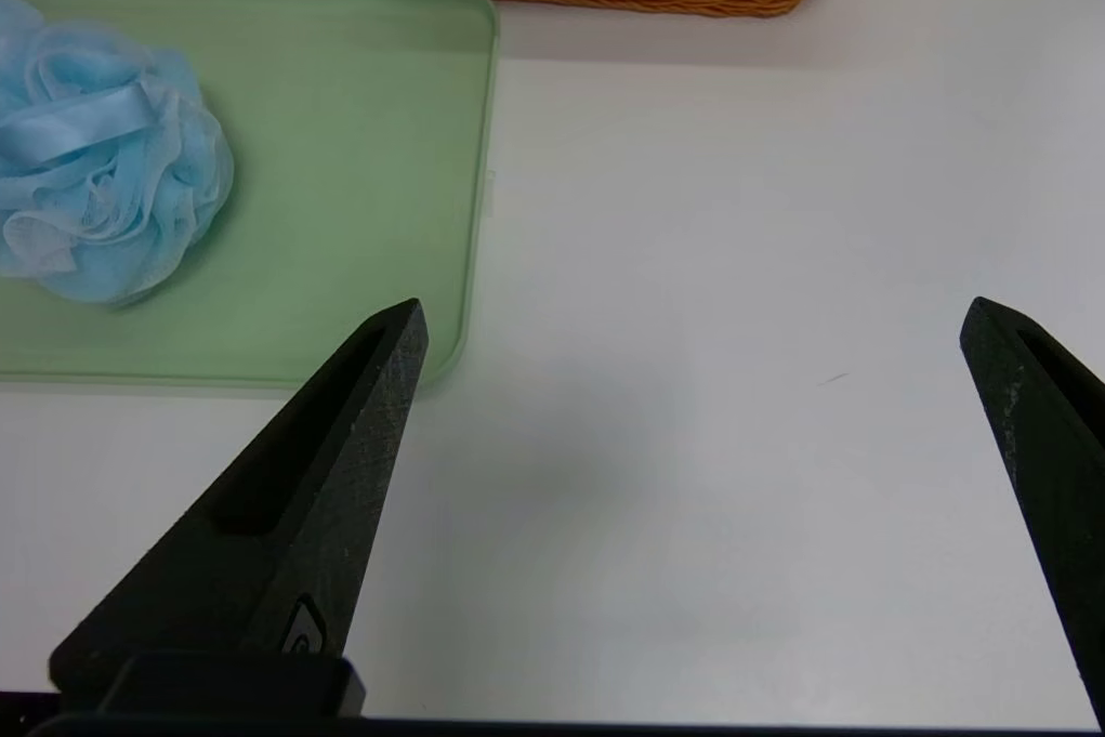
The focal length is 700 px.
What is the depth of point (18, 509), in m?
0.34
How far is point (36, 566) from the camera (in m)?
0.34
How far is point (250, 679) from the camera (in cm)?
5.6
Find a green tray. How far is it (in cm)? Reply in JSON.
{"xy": [366, 174], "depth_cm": 40.7}
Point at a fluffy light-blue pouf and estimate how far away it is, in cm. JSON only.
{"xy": [62, 162], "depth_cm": 29.6}
